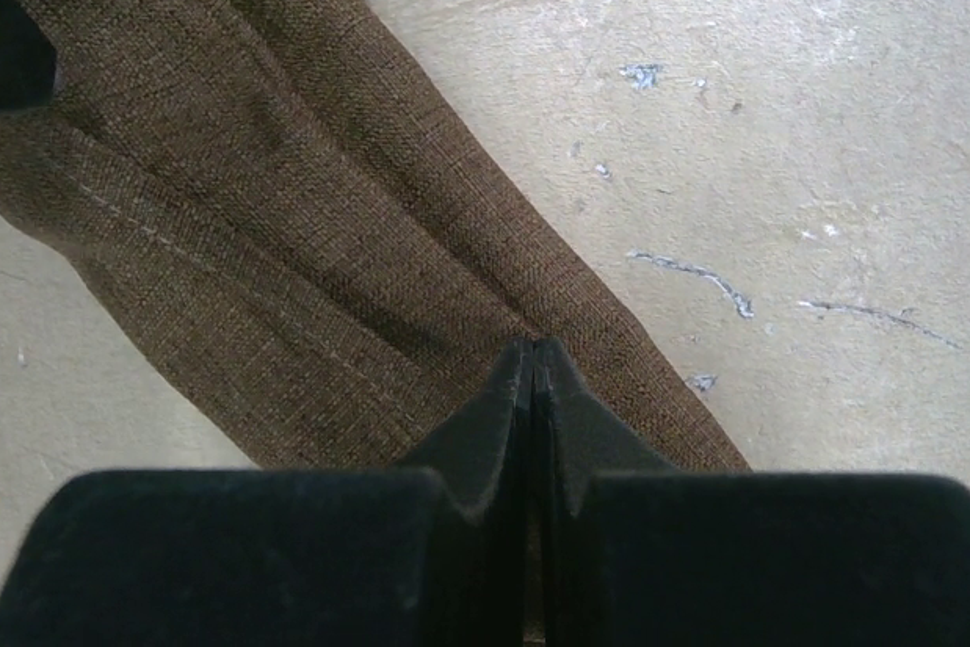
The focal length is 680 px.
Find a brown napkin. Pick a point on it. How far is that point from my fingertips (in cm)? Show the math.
Where the fingertips would meet: pixel (533, 352), depth: about 15.0 cm
Brown napkin: pixel (253, 176), depth: about 14.2 cm
Forward = object depth - fingertip depth = 14.2 - 15.0 = -0.8 cm
Right of the fingertips: about -5.9 cm
Down from the fingertips: about -3.7 cm
Distance = sqrt(forward^2 + right^2 + down^2) = sqrt((-0.8)^2 + (-5.9)^2 + (-3.7)^2) = 7.0 cm
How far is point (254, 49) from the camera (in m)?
0.144
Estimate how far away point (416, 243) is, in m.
0.144
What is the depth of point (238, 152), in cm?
14.2
